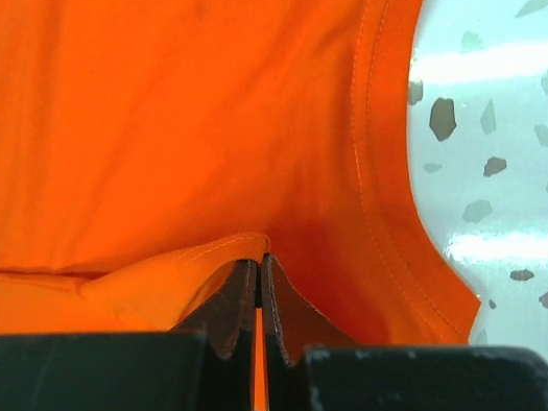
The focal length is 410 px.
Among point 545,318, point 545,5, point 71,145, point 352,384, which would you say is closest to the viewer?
point 352,384

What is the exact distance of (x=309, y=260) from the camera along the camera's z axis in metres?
0.239

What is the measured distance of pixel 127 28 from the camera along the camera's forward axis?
24.3 centimetres

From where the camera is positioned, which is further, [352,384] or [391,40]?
[391,40]

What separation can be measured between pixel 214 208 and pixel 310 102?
8.6 cm

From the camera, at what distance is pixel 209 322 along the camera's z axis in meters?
0.084

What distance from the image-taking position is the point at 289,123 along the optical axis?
0.745ft

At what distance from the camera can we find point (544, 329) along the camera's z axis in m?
0.212

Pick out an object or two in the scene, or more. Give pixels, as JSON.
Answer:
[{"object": "collar", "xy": [246, 245]}]

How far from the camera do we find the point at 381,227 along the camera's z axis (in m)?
0.222

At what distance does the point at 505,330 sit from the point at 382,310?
0.064 meters

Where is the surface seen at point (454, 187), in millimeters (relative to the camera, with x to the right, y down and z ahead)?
(92, -9, 210)

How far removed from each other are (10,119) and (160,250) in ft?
0.465

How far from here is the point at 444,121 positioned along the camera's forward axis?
0.205 metres

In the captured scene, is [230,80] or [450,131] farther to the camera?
[230,80]

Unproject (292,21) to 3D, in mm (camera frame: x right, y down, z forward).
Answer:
(10, -95, 214)

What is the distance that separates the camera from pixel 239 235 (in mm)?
249

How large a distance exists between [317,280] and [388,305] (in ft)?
0.136
